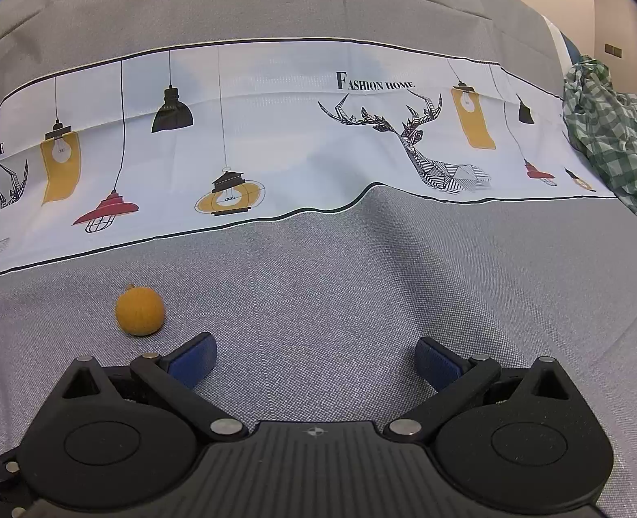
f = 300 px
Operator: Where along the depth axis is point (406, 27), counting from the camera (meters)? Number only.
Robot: 0.380
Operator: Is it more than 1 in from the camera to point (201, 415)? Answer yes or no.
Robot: yes
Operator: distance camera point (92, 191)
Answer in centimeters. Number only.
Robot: 27.8
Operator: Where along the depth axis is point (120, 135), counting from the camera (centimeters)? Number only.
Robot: 31.1
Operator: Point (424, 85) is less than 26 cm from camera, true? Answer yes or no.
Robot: no
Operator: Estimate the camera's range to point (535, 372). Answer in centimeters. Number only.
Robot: 7.0
